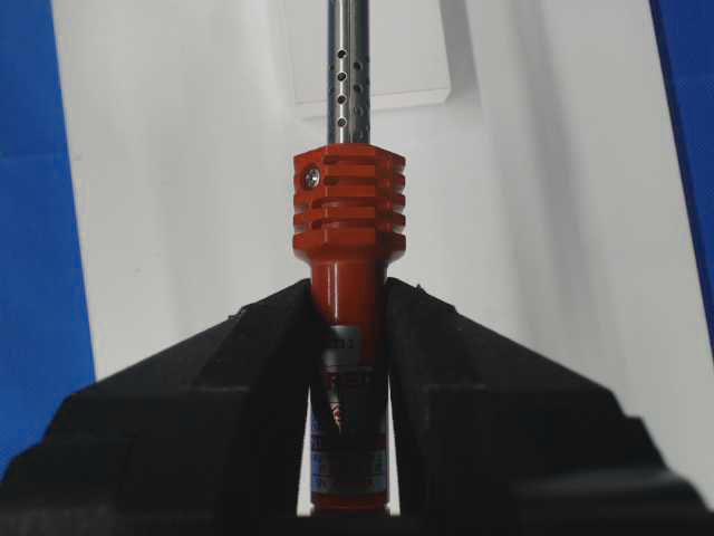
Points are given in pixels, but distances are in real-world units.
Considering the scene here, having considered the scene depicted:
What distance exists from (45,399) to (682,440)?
0.742 feet

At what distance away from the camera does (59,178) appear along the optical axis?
264 millimetres

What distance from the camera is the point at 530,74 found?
0.886 ft

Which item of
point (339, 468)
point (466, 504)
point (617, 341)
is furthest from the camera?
point (617, 341)

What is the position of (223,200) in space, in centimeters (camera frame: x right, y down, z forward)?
(-4.6, -2.8, 26.0)

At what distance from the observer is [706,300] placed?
0.876ft

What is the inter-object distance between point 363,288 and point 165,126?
0.15 m

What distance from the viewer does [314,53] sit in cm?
25.4

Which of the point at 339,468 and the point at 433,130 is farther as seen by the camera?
the point at 433,130

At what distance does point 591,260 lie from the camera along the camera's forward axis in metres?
0.26

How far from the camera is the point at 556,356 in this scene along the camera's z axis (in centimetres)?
25.9

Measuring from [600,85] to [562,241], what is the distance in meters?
0.06

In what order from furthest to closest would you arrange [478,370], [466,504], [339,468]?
[339,468], [478,370], [466,504]

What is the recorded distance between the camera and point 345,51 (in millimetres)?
155

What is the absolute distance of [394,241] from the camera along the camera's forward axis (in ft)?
0.49

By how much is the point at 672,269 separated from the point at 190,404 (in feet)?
0.75

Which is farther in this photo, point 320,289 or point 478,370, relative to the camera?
point 320,289

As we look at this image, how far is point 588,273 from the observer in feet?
0.86

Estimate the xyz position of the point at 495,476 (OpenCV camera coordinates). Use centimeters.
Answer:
(1.4, 1.9, 6.9)

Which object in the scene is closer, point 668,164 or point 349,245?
point 349,245

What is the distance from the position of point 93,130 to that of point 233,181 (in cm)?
5.4

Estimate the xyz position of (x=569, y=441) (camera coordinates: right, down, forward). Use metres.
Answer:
(0.022, 0.016, 0.072)

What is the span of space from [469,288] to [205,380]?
0.603 feet
